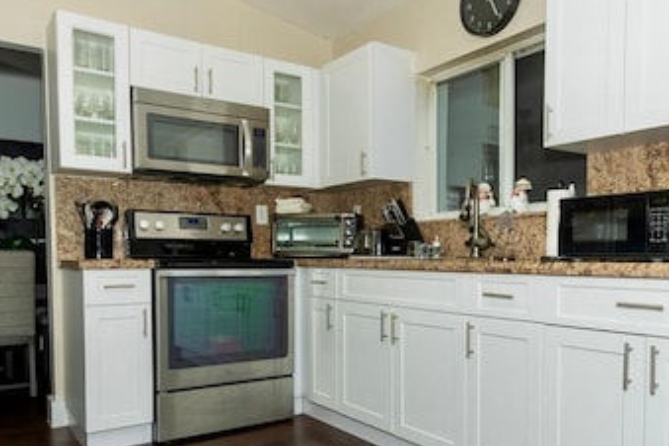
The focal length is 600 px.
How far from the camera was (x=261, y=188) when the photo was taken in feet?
13.8

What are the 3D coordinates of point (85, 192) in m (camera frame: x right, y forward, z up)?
(-1.44, 3.66, 0.16)

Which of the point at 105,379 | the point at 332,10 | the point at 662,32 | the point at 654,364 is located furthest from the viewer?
the point at 332,10

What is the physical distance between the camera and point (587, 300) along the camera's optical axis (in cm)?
194

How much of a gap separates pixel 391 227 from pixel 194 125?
4.30 feet

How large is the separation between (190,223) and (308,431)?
138 centimetres

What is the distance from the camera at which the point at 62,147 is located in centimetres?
333

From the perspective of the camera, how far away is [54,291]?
3.61 meters

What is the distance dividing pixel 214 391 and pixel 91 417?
60 cm

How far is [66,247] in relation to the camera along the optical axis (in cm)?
358

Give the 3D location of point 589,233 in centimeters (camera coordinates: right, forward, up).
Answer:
(96, 220, -4)

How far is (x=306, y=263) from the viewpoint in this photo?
11.6 ft

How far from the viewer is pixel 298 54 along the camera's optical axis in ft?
14.7

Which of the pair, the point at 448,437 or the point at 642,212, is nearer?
the point at 642,212

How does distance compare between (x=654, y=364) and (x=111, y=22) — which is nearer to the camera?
(x=654, y=364)

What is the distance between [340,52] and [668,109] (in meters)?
2.80

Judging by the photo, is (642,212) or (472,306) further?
(472,306)

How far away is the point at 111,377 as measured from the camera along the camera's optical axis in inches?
120

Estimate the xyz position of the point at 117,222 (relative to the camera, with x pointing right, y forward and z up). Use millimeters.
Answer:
(-1265, 3657, -10)

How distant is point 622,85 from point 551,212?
1.94 ft

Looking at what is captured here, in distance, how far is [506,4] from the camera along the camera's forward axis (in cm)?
309

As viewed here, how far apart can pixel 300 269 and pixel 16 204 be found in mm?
2580

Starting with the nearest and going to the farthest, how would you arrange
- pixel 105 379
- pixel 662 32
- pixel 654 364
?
pixel 654 364 < pixel 662 32 < pixel 105 379
